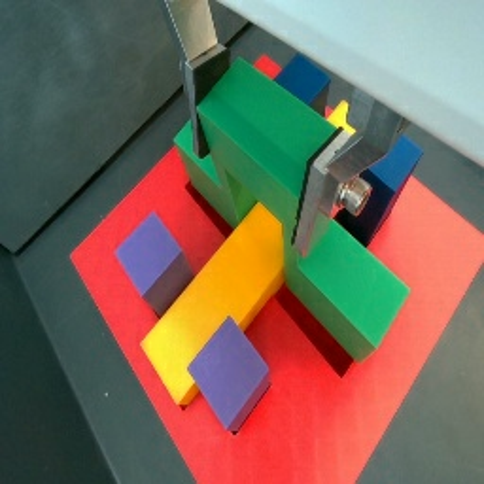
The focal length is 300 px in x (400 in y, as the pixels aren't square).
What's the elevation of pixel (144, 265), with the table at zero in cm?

10.7

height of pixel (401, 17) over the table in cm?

22.0

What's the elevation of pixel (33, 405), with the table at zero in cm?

3.7

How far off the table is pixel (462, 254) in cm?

5.3

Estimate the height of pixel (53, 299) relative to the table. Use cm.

0.0

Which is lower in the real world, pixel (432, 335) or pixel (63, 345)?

pixel (63, 345)

